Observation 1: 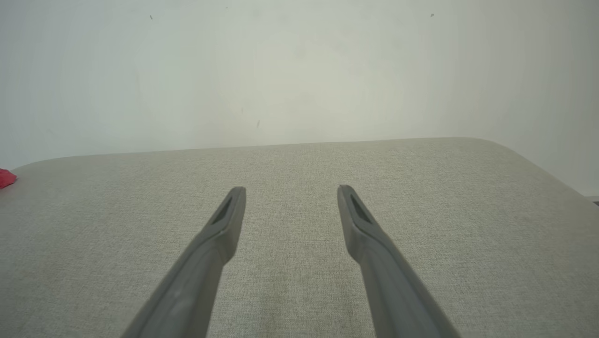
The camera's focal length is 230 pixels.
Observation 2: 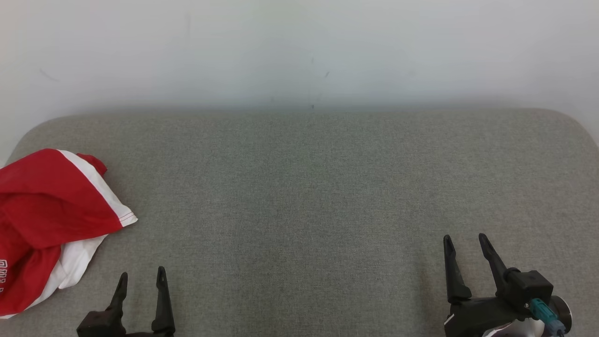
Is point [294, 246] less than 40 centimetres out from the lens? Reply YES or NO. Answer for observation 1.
YES.
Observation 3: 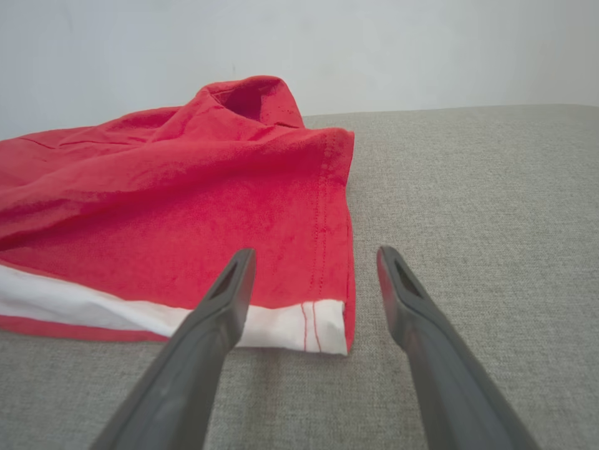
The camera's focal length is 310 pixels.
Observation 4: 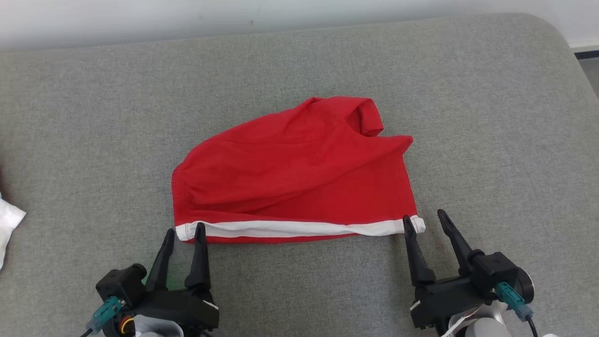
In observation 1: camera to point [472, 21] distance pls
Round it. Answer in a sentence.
That's 45 centimetres.
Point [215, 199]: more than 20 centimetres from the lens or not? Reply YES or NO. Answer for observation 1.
YES.
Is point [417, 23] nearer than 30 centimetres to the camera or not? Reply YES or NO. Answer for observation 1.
NO.
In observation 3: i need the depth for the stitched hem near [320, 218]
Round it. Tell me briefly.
Approximately 18 centimetres.
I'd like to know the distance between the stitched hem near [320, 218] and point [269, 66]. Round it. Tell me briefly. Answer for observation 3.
About 42 centimetres apart.
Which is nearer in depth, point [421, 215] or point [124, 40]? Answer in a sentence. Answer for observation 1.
Point [421, 215] is closer to the camera.
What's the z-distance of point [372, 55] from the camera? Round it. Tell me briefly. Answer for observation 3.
Estimated at 48 centimetres.
